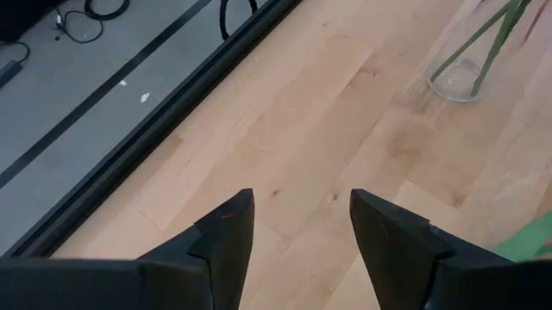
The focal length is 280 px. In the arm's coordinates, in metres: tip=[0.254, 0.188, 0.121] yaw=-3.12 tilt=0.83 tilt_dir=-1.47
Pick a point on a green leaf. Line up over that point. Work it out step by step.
Green leaf: pixel (534, 241)
Going straight down, the gripper lands at: (305, 254)
Offset right in the picture ≈ 0.160 m
Offset up in the picture ≈ 0.005 m
Picture right, in the arm's axes = (cos(yaw), sin(yaw)) = (cos(-3.12), sin(-3.12)) = (-1.000, -0.022)
Picture up, in the arm's axes = (-sin(yaw), cos(yaw)) = (0.022, -1.000)
Move = offset right × picture right + offset up × picture up = 0.160 × (-1.000, -0.022) + 0.005 × (0.022, -1.000) = (-0.160, -0.009) m
Target = tip + move = (0.254, 0.188) + (-0.160, -0.009) = (0.094, 0.179) m
Length of the move = √((-0.160)² + (-0.009)²) = 0.160 m
Lined up already (within 0.02 m)? 0.160 ≥ 0.02, so no
